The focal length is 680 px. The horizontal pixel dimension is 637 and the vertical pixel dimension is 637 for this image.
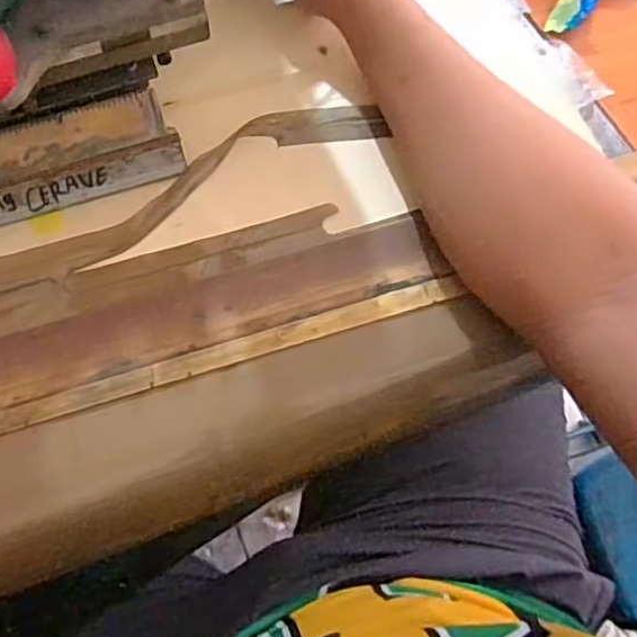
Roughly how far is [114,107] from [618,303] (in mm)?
303

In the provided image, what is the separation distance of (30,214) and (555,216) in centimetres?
31.9

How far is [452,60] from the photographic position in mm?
407

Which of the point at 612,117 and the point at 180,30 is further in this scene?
the point at 612,117

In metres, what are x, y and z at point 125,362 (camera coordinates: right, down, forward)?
(-0.115, 0.023, 0.402)

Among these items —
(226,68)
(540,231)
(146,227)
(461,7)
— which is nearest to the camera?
(540,231)

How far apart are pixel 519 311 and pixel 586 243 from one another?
0.050 m

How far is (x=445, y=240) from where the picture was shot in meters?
0.415

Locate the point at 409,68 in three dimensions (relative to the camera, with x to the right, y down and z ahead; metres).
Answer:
(0.056, -0.159, 0.416)

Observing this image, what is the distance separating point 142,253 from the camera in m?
0.421

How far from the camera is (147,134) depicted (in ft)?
1.367

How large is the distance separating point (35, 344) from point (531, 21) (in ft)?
1.388

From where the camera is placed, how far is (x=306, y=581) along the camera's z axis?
0.560 metres

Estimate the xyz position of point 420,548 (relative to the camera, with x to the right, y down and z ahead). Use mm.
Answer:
(71, 165, 574)

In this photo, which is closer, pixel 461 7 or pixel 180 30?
pixel 180 30

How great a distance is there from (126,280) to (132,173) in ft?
0.247

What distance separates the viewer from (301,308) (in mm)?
422

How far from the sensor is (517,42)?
0.502 m

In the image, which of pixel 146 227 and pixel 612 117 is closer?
pixel 146 227

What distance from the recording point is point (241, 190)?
17.45 inches

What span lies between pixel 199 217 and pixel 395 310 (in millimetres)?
135

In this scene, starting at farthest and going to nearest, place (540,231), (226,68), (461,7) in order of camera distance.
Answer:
1. (461,7)
2. (226,68)
3. (540,231)

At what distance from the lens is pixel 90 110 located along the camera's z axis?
0.406m
